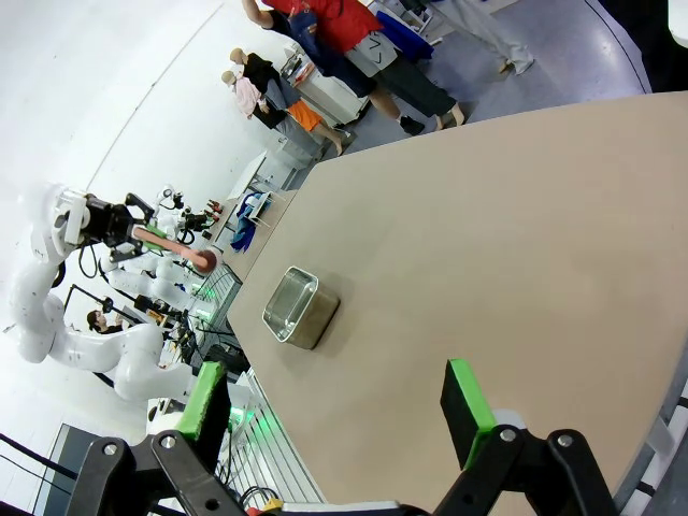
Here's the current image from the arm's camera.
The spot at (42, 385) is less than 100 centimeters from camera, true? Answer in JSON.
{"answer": false}
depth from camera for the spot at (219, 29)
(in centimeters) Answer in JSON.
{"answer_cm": 408.2}
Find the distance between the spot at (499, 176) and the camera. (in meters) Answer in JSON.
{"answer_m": 0.490}
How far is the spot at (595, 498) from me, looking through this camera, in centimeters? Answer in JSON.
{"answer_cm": 6.5}
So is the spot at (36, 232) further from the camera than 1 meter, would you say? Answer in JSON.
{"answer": false}
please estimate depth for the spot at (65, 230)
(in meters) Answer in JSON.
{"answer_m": 0.561}
